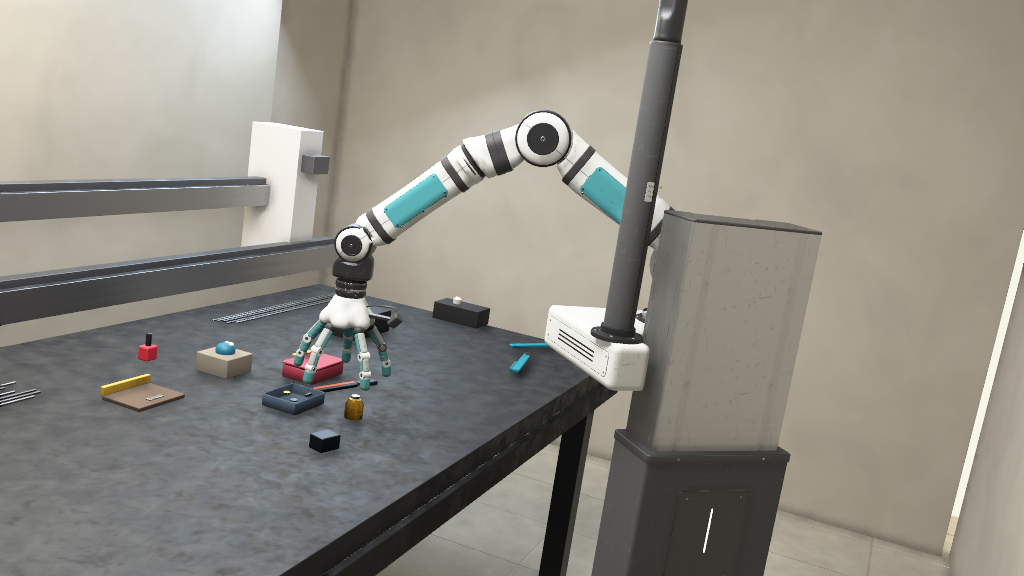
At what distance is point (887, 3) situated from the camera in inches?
136.55

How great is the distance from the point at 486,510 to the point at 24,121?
198.5 centimetres

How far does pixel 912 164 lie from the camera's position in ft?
11.483

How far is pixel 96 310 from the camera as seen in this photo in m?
3.318

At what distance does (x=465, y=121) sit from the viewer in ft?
13.747

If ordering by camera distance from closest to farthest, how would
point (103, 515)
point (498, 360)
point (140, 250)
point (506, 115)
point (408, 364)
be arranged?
point (103, 515), point (408, 364), point (498, 360), point (140, 250), point (506, 115)

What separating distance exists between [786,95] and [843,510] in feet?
5.399

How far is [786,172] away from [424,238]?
1626 millimetres

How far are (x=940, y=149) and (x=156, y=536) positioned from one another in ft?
10.018

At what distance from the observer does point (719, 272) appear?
1549 mm

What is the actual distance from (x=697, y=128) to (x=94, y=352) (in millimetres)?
2465

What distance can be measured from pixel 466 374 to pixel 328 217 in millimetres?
2249

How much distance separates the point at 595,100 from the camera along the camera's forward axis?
3.946 m

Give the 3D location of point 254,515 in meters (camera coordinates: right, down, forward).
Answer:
(-0.417, 0.369, 1.534)

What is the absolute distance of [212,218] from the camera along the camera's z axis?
377.2cm

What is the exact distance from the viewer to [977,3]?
11.007 ft

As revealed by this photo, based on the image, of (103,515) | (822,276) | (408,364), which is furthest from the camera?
(822,276)

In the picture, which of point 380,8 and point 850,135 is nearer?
point 850,135

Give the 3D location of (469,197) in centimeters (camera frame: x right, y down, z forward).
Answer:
(-19.0, -40.4, 422.7)

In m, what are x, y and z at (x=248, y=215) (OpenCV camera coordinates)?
(-0.908, -0.250, 3.262)

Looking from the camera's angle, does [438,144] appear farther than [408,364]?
Yes

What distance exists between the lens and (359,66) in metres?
4.367

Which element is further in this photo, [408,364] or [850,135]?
[850,135]
